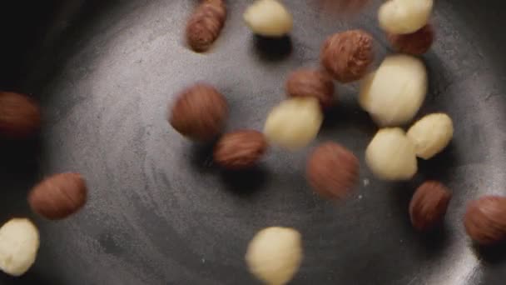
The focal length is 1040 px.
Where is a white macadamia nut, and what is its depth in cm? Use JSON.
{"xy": [394, 90], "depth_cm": 23.8}
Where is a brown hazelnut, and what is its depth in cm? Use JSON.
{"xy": [58, 196], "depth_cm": 23.9}
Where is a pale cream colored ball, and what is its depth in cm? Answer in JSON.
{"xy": [294, 122], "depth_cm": 23.9}
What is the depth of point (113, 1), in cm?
27.2
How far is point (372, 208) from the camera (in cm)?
24.6
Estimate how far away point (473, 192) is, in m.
0.25
